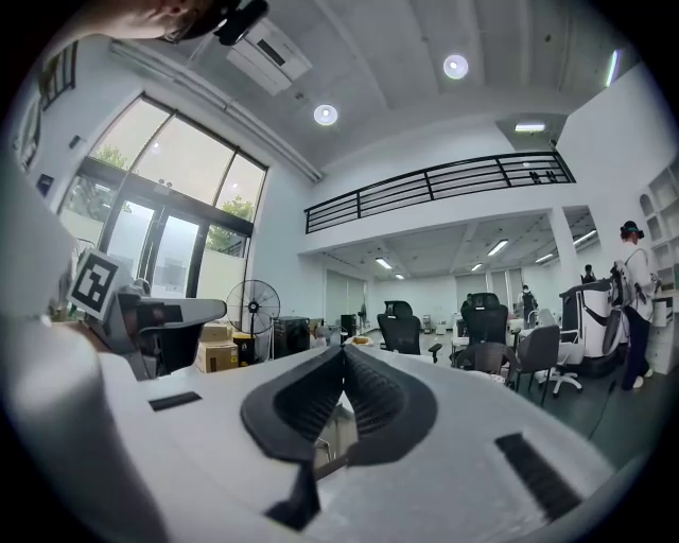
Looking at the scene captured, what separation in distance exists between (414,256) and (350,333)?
311.5cm

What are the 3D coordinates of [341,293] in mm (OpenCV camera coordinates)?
(-1, 953, 5544)

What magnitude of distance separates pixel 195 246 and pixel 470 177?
5.045 metres

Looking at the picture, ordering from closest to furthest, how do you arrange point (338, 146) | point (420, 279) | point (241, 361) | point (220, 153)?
point (241, 361), point (220, 153), point (338, 146), point (420, 279)

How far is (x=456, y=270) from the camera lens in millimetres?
5563

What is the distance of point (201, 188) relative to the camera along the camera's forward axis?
7.479 ft

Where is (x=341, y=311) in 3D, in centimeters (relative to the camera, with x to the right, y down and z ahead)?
(-0.1, 155.7, 536.9)

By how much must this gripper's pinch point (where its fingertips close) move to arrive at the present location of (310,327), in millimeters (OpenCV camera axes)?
(-775, 1497, 3747)

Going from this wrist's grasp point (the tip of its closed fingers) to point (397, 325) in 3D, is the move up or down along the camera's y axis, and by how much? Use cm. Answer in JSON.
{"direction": "down", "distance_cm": 53.3}

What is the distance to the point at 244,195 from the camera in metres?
3.120

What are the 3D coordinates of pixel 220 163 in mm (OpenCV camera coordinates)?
(-2598, -2202, 2579)

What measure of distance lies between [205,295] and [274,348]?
1.533 meters

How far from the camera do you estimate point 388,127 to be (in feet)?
10.367

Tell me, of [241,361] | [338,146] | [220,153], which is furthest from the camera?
[338,146]

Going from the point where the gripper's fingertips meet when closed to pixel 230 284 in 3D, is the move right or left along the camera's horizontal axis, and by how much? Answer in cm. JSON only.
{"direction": "left", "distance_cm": 211.5}

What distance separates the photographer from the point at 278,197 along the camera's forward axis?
11.665 feet

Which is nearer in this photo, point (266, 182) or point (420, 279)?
point (266, 182)

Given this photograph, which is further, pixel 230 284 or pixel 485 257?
pixel 485 257

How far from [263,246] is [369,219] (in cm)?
223.5

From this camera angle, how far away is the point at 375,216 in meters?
2.968

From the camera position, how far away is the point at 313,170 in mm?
4084

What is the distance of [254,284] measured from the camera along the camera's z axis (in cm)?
212.1

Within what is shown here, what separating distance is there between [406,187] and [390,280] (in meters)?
4.910

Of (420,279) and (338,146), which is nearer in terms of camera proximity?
(338,146)

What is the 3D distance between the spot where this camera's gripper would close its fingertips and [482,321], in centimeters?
190.2

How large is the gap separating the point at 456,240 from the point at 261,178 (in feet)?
16.403

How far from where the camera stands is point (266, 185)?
3.340m
